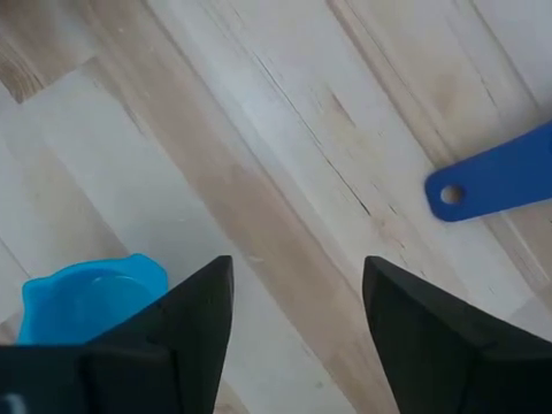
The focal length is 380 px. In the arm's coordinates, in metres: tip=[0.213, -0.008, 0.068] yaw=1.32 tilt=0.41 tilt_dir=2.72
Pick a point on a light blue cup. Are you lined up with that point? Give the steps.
Light blue cup: pixel (84, 299)
Spot straight below the gripper: (274, 254)
Gap right in the picture ≈ -0.078 m
Gap up in the picture ≈ -0.016 m
Picture right, in the arm's axes = (cos(yaw), sin(yaw)) = (cos(1.32), sin(1.32)) = (0.248, 0.969)
Picture up, in the arm's axes = (-sin(yaw), cos(yaw)) = (-0.969, 0.248)
Move = gap right · picture right + gap up · picture up = -0.078 · (0.248, 0.969) + (-0.016) · (-0.969, 0.248) = (-0.004, -0.080) m
Goal = tip + move = (0.213, -0.008) + (-0.004, -0.080) = (0.209, -0.088) m
Length of the move = √((-0.004)² + (-0.080)²) = 0.080 m
Lined up (within 0.02 m)? 0.080 ≥ 0.02, so no
